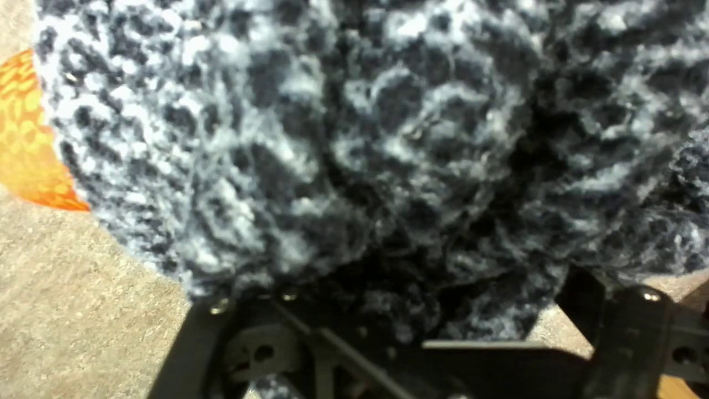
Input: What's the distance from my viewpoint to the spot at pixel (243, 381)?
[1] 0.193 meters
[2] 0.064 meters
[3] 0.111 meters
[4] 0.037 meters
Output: [3] 0.111 meters
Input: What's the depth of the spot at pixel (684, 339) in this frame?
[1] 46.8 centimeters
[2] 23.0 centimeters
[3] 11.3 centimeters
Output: [3] 11.3 centimeters
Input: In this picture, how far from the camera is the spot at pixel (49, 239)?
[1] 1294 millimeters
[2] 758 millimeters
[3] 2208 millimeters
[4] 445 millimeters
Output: [1] 1294 millimeters
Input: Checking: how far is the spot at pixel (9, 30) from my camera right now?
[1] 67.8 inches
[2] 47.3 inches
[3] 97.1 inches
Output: [2] 47.3 inches
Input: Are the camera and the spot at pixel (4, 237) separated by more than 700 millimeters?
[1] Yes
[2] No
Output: [1] Yes
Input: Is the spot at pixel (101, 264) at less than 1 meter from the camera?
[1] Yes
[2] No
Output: [2] No
